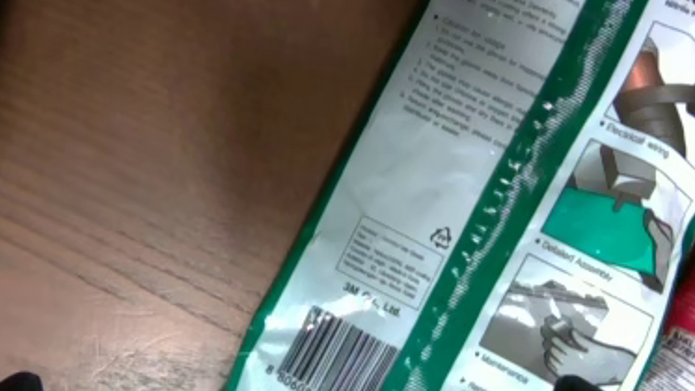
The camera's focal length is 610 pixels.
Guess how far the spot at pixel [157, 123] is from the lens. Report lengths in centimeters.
22.6
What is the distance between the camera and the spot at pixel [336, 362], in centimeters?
22.2
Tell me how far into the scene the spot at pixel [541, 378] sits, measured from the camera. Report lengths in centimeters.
22.6
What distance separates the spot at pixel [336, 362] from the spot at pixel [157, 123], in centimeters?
11.2
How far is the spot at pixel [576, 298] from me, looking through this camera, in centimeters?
22.5
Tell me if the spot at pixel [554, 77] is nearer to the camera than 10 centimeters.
Nope
